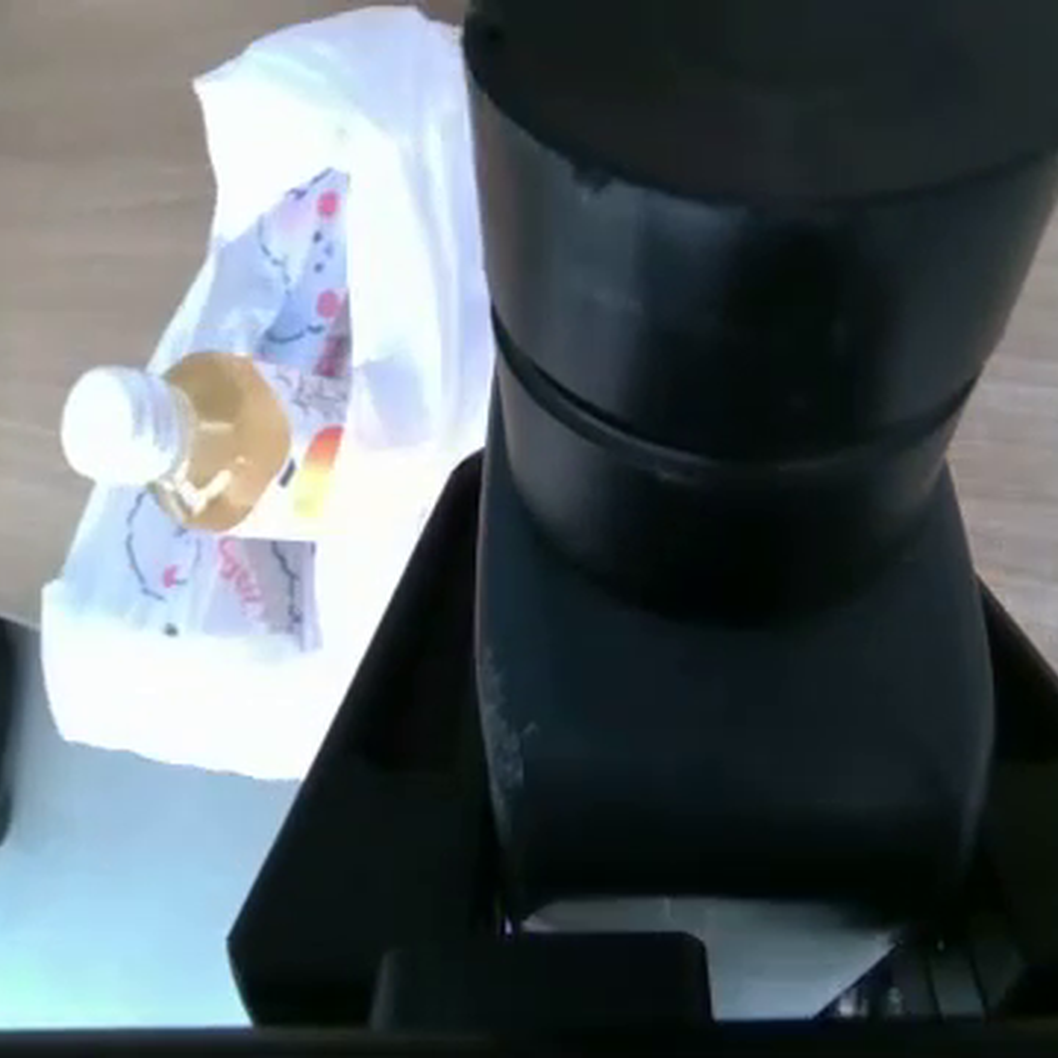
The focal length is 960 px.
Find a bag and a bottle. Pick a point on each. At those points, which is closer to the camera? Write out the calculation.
Bag: pixel (207, 627), depth ≈ 48.7 cm
Bottle: pixel (213, 430), depth ≈ 33.9 cm
Depths: 33.9 < 48.7
Closer: bottle
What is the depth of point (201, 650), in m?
0.469
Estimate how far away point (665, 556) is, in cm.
6.8
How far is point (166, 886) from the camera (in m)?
1.624
